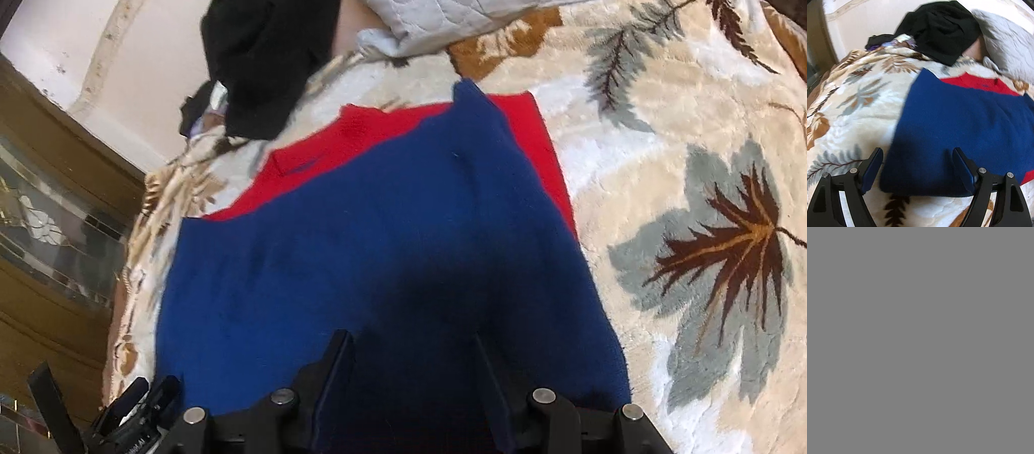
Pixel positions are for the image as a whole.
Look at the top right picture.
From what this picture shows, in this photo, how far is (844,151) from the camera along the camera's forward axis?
0.15 metres

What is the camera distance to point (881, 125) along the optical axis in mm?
175

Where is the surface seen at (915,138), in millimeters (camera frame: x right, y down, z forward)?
(-7, 33, 140)

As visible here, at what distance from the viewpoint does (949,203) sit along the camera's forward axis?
101mm

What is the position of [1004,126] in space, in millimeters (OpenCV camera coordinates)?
(146, 20, 142)

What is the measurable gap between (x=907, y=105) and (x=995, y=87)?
10.47 inches

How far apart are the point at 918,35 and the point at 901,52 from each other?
0.528ft

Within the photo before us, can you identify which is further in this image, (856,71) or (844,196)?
(856,71)

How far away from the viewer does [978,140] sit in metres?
0.13

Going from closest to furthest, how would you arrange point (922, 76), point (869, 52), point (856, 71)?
point (922, 76), point (856, 71), point (869, 52)

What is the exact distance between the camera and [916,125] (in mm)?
152

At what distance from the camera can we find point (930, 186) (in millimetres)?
100

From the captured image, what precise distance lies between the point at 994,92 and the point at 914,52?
12.34 inches

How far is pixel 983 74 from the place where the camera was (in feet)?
1.03

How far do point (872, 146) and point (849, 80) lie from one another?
32.0 cm

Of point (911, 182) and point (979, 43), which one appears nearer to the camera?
point (911, 182)

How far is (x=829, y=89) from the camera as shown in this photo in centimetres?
31.1
